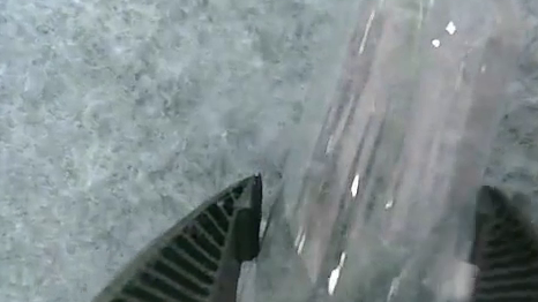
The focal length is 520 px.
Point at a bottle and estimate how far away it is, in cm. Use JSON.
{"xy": [400, 70], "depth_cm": 13.1}
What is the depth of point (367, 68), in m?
0.133
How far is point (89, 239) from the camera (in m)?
0.138
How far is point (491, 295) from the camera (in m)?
0.094
